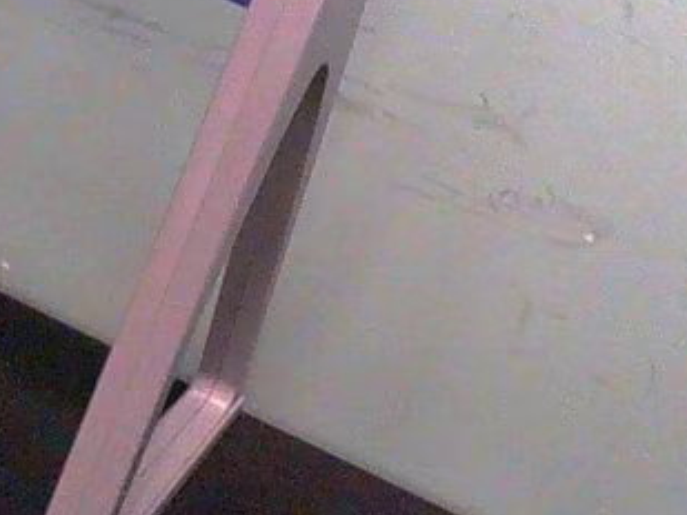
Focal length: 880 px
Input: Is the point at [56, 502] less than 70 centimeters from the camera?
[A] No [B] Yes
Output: [B]
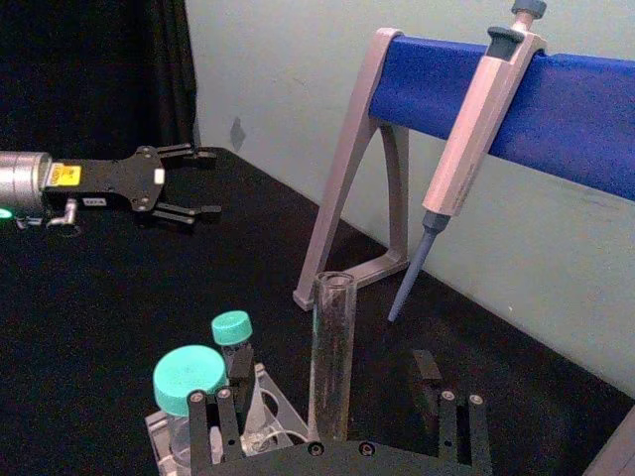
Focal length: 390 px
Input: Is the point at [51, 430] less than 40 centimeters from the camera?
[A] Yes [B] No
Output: [A]
